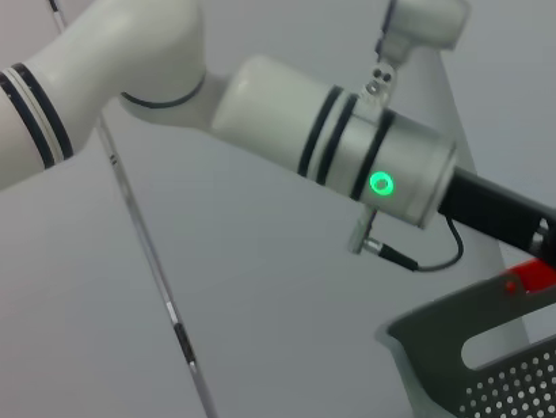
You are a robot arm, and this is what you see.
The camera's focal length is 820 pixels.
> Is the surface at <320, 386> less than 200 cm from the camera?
yes
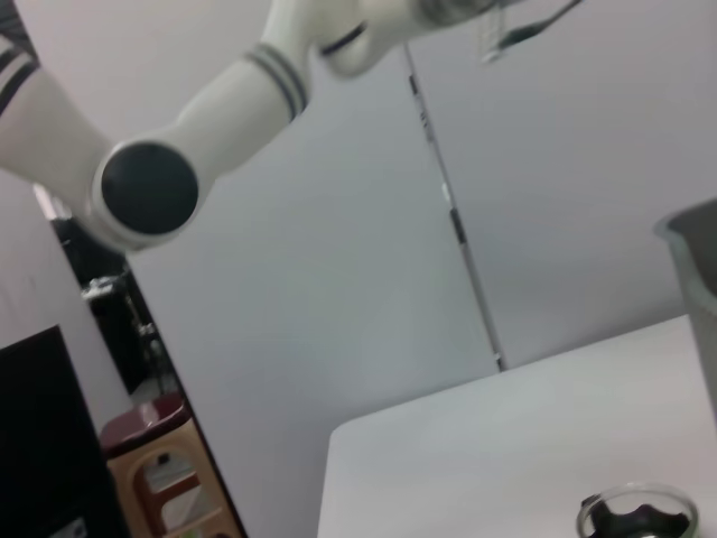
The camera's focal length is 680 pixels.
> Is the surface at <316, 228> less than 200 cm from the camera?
yes
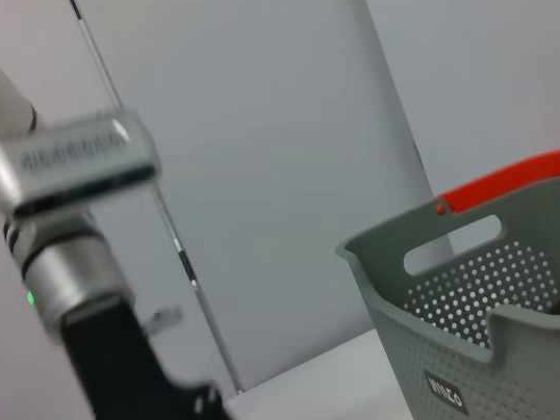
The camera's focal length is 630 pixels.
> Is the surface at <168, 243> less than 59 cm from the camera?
no
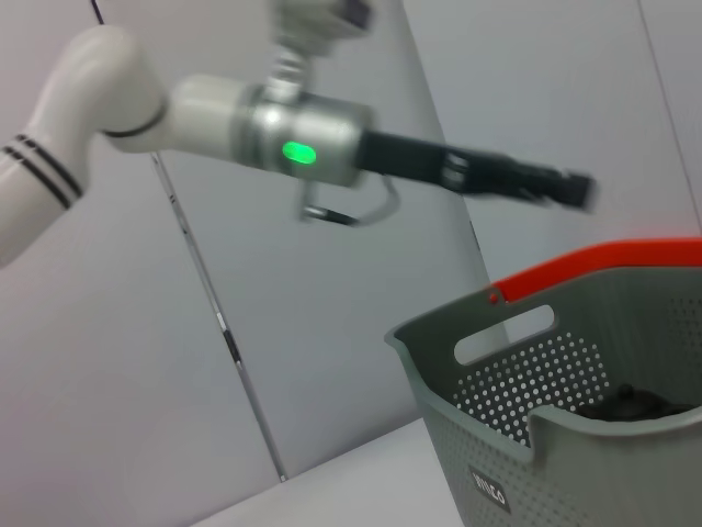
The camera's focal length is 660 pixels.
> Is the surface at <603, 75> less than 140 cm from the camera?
yes
